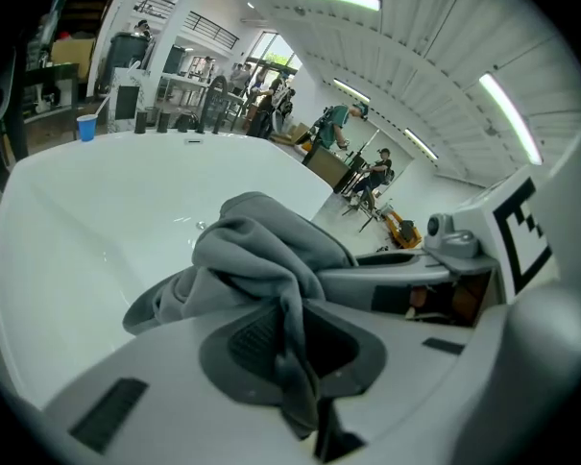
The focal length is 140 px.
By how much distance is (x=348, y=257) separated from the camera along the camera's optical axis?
0.12 metres

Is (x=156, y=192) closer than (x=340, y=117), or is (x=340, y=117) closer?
(x=156, y=192)

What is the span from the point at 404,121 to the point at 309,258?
5.07m

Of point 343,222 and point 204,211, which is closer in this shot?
point 204,211

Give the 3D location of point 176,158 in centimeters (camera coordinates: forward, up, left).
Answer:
(50.9, 33.5, 52.0)

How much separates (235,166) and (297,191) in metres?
0.50

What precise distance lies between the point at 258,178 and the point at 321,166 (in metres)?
0.90

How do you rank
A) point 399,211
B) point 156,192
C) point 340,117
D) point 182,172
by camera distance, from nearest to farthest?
point 156,192
point 182,172
point 340,117
point 399,211

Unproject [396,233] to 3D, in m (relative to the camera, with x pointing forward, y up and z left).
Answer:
(3.210, -0.054, -2.680)

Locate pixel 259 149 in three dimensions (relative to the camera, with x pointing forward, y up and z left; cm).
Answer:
(103.0, 65.6, 24.2)

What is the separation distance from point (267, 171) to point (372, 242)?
221.3 cm

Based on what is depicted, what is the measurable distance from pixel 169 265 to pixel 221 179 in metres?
0.59

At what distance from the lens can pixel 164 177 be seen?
0.51 m

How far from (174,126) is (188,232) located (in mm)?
1615

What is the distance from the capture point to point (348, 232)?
2.13 metres

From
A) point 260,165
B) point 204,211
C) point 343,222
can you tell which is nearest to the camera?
point 204,211

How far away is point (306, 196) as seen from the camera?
109.9 cm

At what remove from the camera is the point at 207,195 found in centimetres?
81.3

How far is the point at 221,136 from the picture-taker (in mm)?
668

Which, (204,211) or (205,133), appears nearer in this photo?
(205,133)

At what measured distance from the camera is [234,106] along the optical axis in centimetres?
255.9

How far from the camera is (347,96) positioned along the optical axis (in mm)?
3376

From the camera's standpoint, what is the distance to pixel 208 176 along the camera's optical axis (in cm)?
74.5
